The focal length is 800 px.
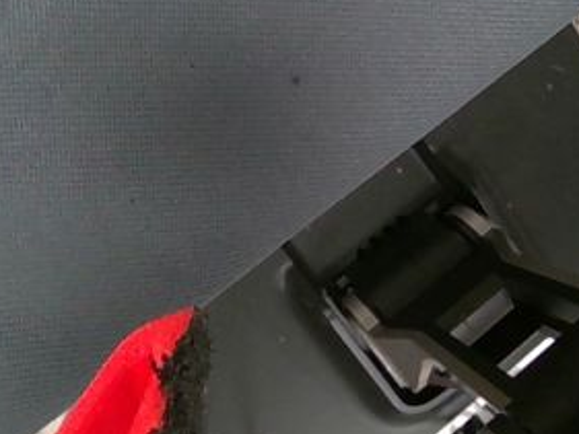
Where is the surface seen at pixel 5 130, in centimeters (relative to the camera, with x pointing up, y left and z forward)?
(1.5, 4.9, 14.3)

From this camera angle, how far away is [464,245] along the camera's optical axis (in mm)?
818

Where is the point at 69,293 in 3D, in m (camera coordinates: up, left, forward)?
(-0.014, 0.041, 0.156)

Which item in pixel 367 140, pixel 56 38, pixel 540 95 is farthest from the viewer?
pixel 540 95

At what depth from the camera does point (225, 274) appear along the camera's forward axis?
16.5 centimetres

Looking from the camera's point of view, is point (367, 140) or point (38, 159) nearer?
point (38, 159)

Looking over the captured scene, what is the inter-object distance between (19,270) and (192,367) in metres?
0.068

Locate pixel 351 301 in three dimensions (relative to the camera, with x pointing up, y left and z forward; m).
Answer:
(-0.089, -0.067, 0.862)

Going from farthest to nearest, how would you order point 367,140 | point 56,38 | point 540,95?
point 540,95 → point 367,140 → point 56,38

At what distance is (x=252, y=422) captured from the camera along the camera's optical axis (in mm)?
895

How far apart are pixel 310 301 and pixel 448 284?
15.9cm

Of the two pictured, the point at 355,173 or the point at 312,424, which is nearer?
the point at 355,173

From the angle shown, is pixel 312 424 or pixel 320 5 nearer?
pixel 320 5

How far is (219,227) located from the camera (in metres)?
0.161

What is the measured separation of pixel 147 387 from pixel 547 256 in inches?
35.73

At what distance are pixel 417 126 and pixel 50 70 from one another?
75 mm

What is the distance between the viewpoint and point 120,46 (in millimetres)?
145

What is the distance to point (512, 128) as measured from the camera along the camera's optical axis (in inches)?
34.75

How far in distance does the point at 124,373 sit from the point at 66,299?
75mm

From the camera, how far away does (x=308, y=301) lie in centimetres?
87.4

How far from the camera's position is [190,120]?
15.3 cm

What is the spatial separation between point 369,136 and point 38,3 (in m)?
0.069

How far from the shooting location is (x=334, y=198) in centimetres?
16.8
